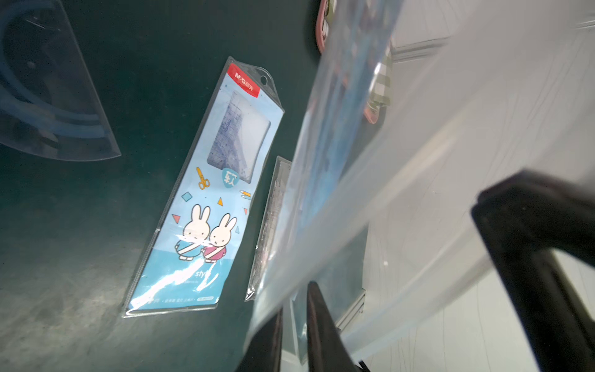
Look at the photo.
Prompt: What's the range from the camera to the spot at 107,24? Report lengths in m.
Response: About 0.131 m.

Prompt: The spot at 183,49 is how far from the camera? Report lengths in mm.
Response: Approximately 167 mm.

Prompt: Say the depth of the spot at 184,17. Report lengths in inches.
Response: Roughly 6.5 in.

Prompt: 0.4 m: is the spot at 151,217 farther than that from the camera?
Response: no

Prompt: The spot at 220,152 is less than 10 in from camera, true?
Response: yes

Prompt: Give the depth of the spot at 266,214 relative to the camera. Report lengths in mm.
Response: About 263 mm from the camera.

